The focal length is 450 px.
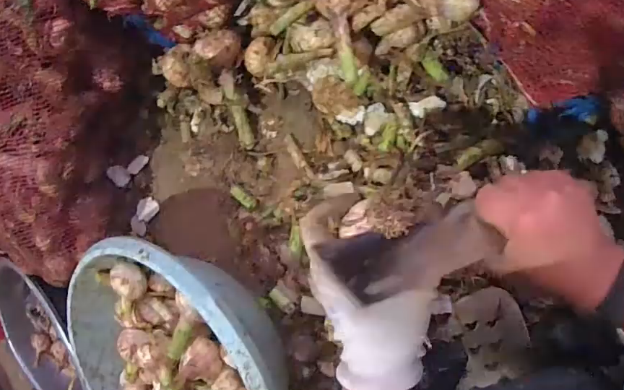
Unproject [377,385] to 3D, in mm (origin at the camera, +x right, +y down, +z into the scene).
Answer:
(39, 128, 274)

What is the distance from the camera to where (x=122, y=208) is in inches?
27.17

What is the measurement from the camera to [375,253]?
0.857ft

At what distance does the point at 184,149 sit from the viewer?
0.635m

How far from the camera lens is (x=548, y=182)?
26.5 cm

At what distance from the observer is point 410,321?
0.881 ft

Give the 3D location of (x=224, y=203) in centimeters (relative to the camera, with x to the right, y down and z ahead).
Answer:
(-12.6, 1.4, 63.3)

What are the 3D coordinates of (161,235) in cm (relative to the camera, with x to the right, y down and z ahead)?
(-24.2, 6.7, 67.9)

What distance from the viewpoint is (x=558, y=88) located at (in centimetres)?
35.5

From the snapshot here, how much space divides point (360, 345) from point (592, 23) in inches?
11.11

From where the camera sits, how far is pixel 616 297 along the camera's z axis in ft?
0.781

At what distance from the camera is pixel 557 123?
42.6 centimetres

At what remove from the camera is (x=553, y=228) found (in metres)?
0.255
